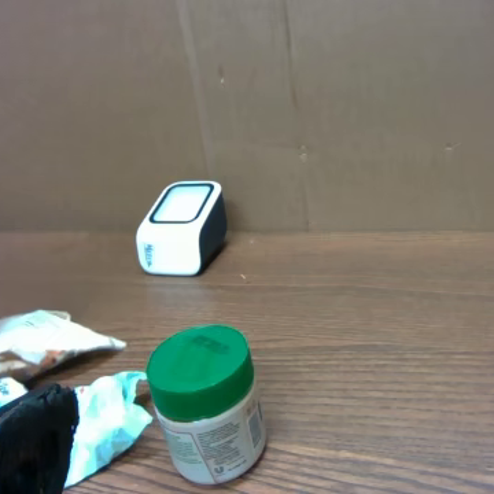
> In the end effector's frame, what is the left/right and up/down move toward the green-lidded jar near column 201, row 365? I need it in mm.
65 millimeters left, then 111 millimeters down.
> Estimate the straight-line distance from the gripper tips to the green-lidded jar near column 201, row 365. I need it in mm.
Approximately 196 millimeters.
